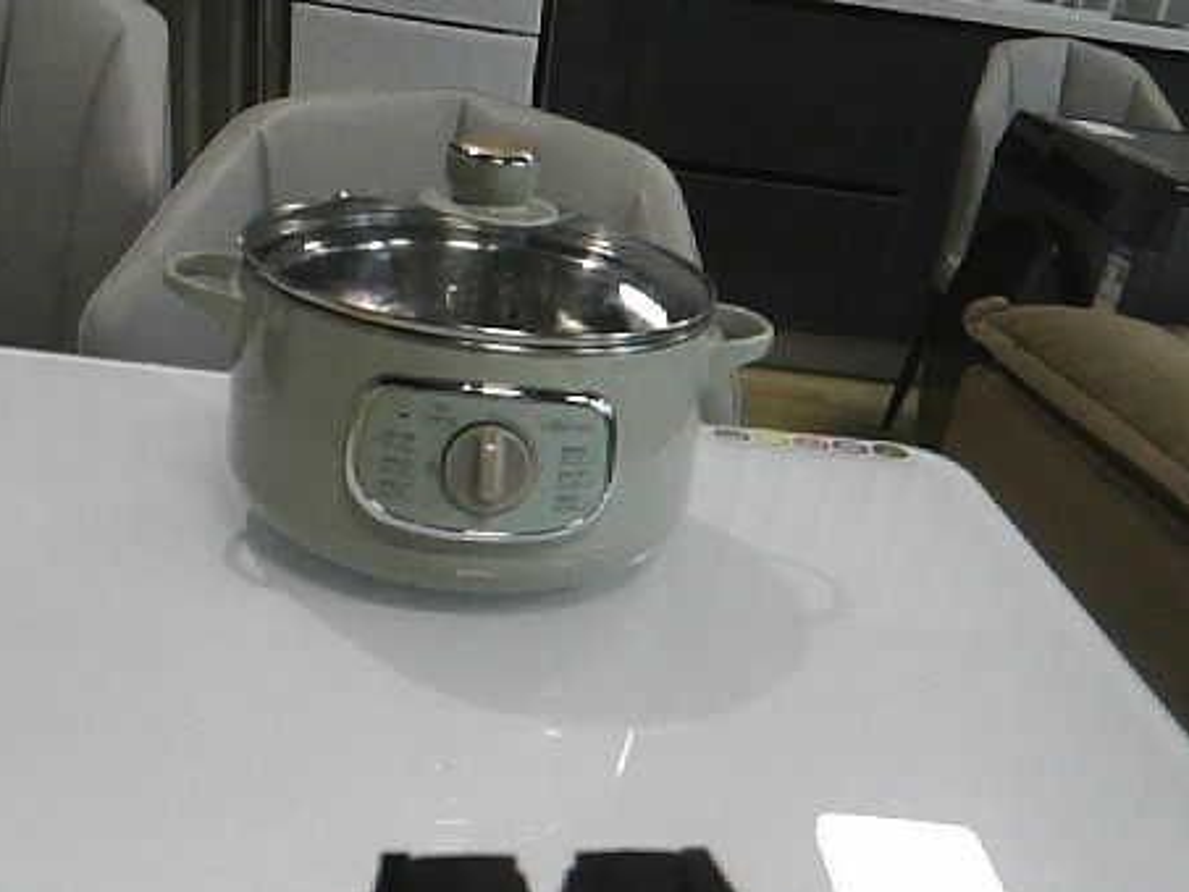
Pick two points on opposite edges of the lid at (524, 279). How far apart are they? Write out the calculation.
Actual size ≈ 23.0 cm
Edge pixels: (245, 256), (711, 296)
Apparent size = √((711 − 245)² + (296 − 256)²) = 468 px
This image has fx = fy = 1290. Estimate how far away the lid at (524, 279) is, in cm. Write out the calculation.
Depth = focal length × actual size / apparent size = 1290 × 23.0 / 468 = 63.4 cm
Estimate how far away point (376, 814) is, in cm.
48.4
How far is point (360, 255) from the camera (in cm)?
63.3
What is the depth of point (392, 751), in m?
0.522
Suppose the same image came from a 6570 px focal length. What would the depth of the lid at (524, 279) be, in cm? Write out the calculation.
Depth = focal length × actual size / apparent size = 6570 × 23.0 / 468 = 322.9 cm
